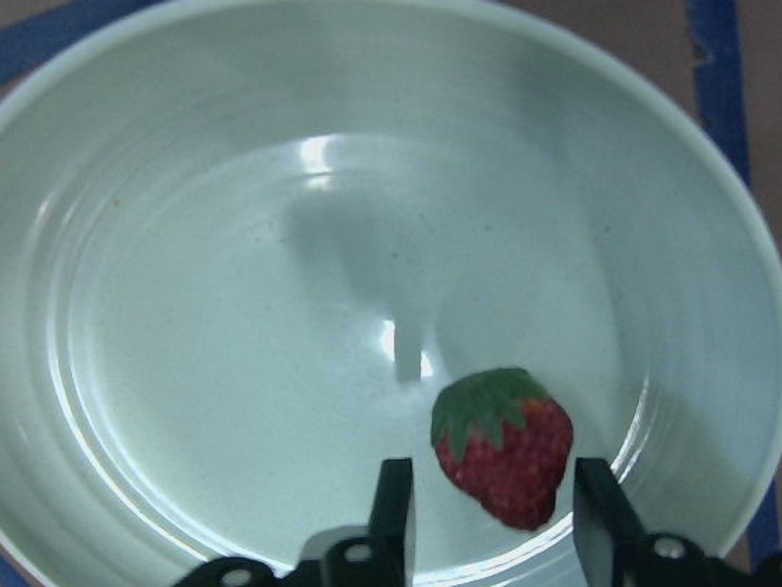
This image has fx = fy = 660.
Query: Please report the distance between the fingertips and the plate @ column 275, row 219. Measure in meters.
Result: roughly 0.083 m
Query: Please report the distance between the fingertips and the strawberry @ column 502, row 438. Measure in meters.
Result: roughly 0.018 m
